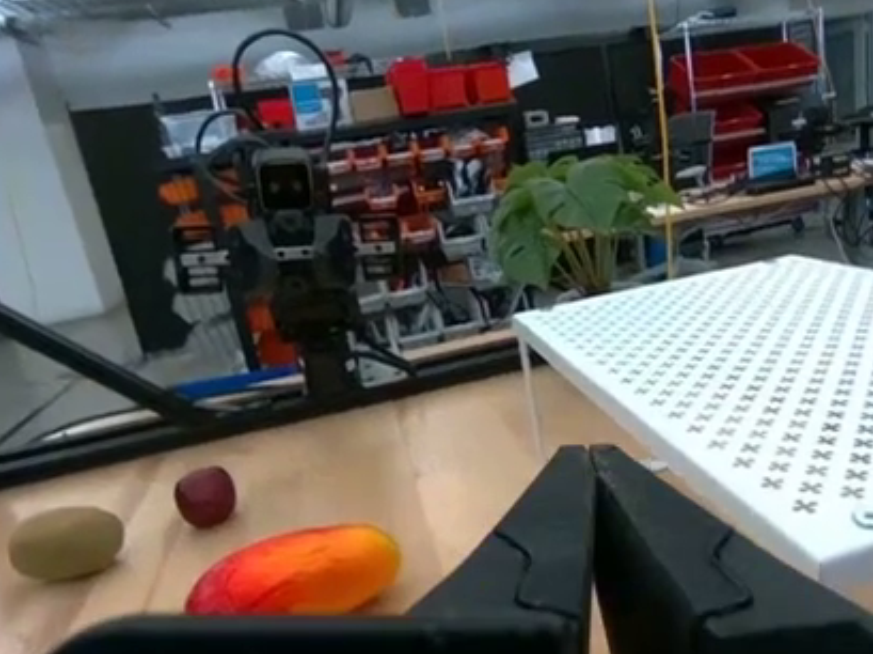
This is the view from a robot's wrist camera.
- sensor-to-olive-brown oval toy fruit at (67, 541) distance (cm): 47.9
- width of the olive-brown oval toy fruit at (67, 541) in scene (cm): 4.9
